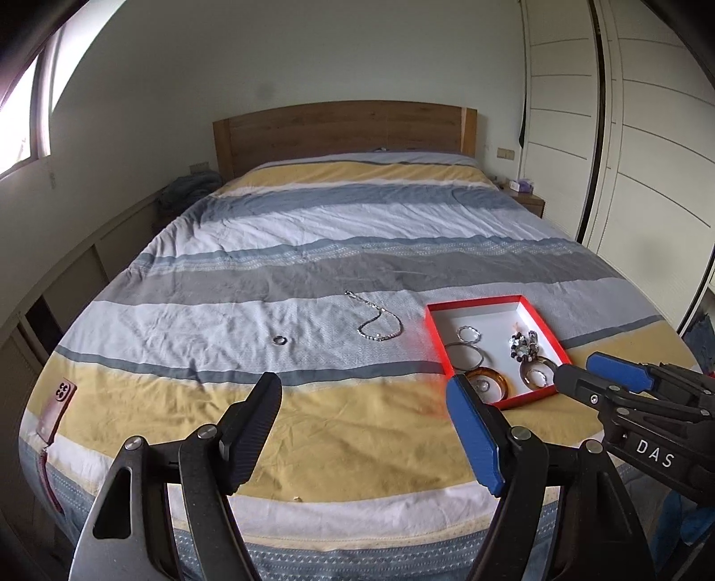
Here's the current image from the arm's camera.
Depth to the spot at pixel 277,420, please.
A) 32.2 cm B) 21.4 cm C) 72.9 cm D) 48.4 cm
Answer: A)
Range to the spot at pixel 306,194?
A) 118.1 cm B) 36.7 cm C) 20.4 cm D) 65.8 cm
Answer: A)
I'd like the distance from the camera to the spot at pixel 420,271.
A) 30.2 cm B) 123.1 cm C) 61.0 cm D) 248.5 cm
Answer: C)
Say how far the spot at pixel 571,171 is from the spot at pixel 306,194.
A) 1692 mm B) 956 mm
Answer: A)
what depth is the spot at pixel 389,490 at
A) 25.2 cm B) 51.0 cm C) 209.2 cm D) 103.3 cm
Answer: A)
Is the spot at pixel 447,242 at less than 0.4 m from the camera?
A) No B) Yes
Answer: A)
